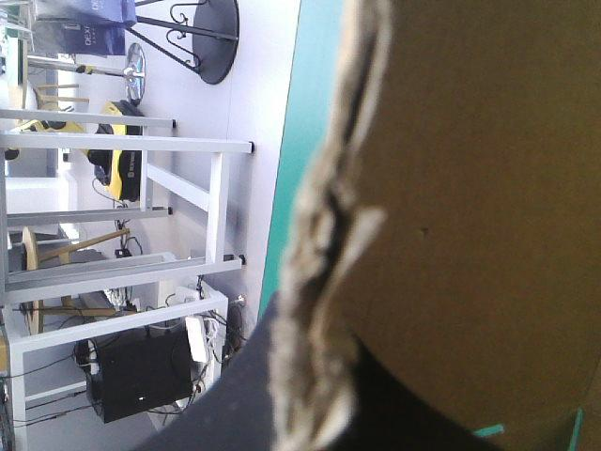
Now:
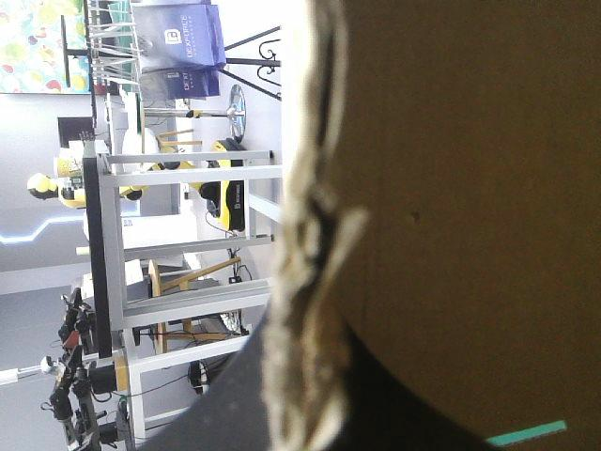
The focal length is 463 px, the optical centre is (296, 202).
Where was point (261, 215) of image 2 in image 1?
[159, 186]
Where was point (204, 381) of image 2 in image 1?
[92, 359]
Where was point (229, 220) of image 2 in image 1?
[120, 189]
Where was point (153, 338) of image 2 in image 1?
[26, 314]
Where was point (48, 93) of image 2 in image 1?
out of view
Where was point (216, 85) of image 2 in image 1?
[122, 44]
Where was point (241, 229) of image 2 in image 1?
[133, 200]
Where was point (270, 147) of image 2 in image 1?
[172, 115]
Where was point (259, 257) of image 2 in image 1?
[153, 231]
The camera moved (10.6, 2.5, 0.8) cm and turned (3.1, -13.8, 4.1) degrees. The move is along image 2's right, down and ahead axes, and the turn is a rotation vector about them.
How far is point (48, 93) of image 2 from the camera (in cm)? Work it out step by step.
Match in image 1: out of view, so can't triangulate
Estimated depth ≈ 542.4 cm
